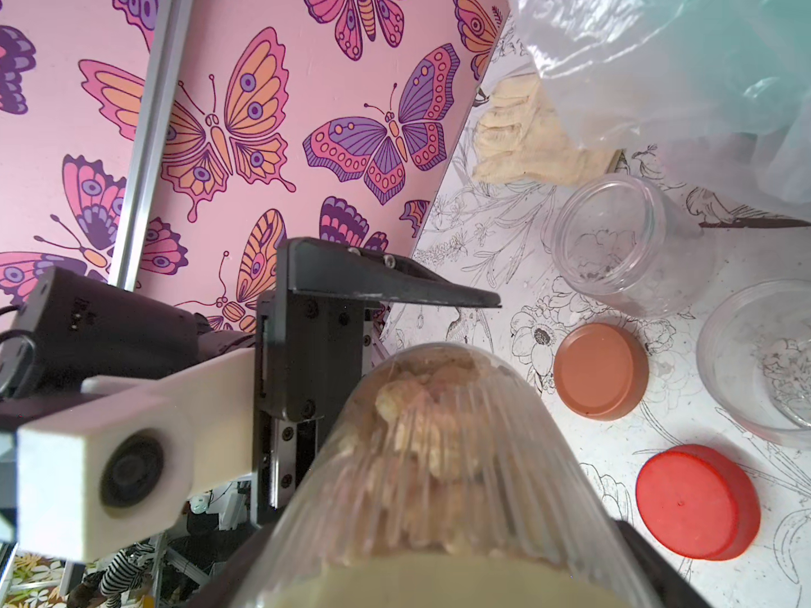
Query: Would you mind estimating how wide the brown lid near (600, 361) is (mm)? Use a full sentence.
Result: The breadth of the brown lid near (600, 361) is about 82 mm.
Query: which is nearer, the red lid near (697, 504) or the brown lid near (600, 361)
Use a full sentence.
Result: Measured from the camera, the closer of the red lid near (697, 504) and the brown lid near (600, 361) is the red lid.
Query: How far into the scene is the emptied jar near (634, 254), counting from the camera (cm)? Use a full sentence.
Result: The emptied jar near (634, 254) is at a depth of 24.7 cm.
